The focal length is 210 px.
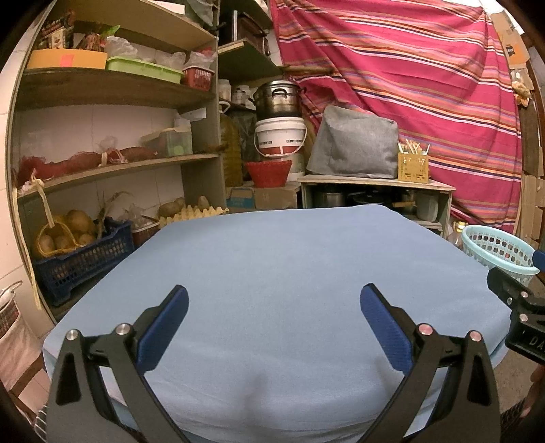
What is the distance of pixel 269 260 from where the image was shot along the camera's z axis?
0.359m

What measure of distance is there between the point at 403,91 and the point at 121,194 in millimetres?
1581

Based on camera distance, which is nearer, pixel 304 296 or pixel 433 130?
pixel 304 296

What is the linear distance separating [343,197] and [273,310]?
35.38 inches

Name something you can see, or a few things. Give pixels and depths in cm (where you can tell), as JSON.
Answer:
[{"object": "table", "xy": [273, 259], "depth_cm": 36.4}, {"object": "white bucket", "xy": [281, 136], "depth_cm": 107.6}, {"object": "dark blue crate", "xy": [83, 262]}]

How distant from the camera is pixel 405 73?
840 mm

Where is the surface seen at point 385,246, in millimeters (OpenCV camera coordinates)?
(219, 43, 367)

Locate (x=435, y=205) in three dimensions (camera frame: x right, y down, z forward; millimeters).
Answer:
(787, -90, 786)

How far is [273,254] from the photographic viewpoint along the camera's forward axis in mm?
383

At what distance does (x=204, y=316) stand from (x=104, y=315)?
16.3 cm

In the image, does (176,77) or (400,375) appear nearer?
(400,375)

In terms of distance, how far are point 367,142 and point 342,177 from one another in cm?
21.6

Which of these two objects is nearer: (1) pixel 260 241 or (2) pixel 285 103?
(1) pixel 260 241

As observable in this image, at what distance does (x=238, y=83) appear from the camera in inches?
49.00

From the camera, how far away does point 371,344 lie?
167mm

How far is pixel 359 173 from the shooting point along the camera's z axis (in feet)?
3.113

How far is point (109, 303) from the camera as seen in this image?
0.238 m

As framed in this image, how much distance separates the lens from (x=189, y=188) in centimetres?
103.5
